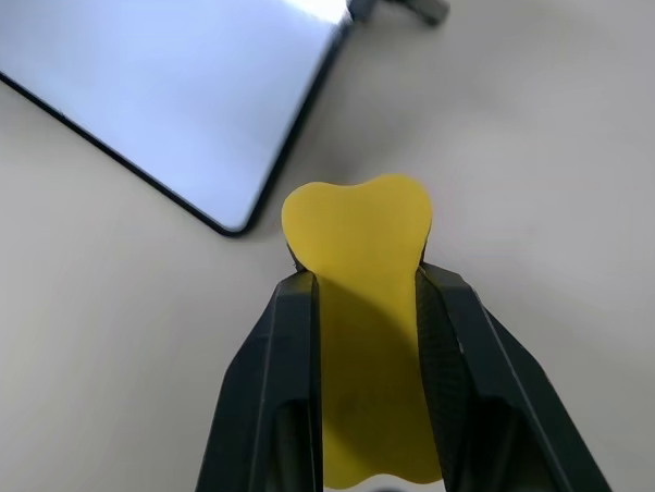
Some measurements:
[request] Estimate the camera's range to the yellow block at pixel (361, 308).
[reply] approx. 3.7 inches
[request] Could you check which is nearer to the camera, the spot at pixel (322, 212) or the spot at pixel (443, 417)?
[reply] the spot at pixel (443, 417)
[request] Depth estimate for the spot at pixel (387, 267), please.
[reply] approx. 3.7 inches
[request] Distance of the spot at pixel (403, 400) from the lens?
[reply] approx. 3.6 inches
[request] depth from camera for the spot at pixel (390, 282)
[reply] approx. 3.7 inches
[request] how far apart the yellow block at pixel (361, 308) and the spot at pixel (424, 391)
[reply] approx. 0.8 inches
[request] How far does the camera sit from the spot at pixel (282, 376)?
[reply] approx. 2.5 inches
